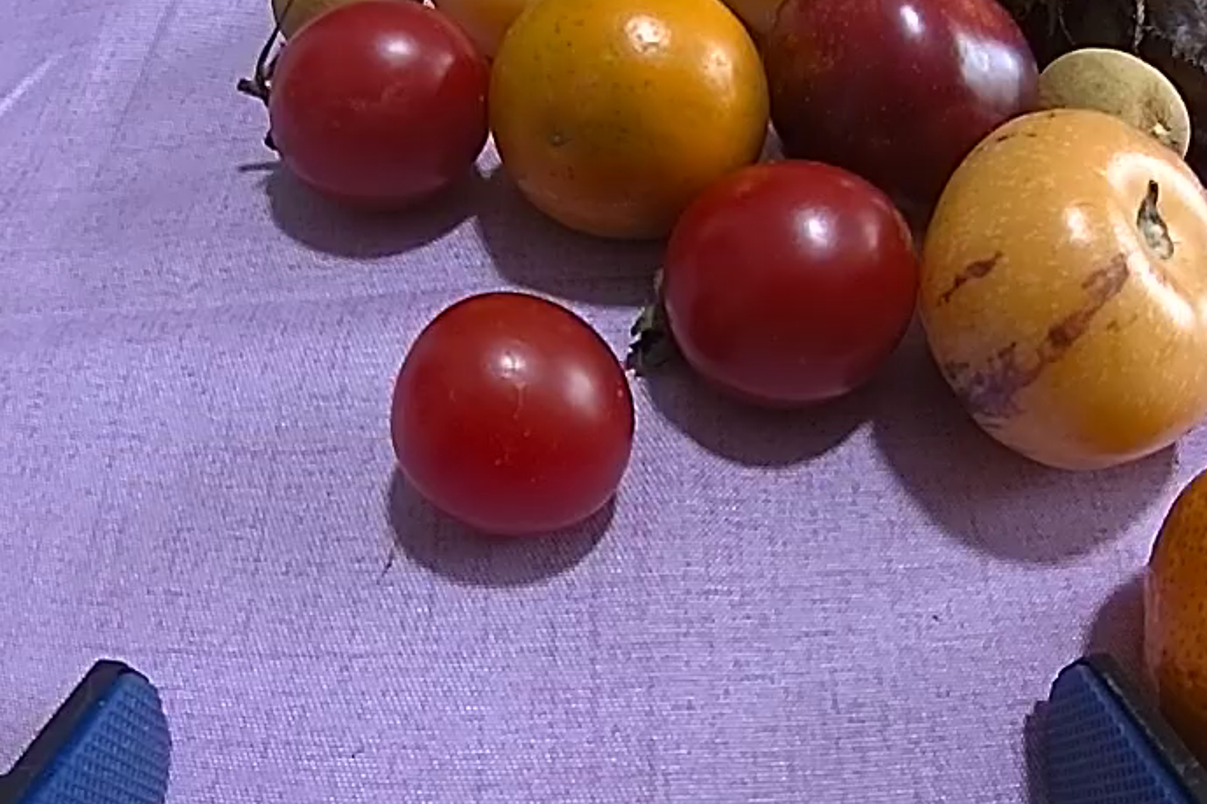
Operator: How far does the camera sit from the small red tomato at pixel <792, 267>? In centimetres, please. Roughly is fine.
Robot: 12 cm
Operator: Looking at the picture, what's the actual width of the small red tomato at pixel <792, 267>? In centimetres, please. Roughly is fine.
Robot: 3 cm
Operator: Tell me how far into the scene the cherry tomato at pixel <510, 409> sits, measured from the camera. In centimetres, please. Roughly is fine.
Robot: 11 cm
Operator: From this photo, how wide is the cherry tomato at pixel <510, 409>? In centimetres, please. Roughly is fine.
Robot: 3 cm
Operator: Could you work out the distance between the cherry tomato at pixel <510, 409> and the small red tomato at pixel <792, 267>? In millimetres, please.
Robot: 36 mm
